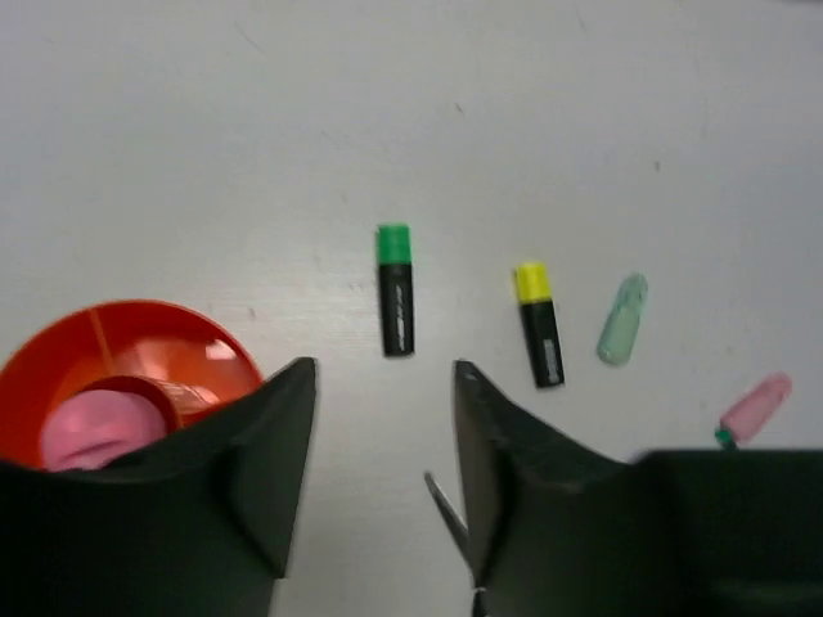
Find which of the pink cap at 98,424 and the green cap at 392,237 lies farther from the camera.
the green cap

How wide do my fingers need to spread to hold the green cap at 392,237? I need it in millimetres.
25 mm

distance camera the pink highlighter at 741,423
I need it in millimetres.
445 mm

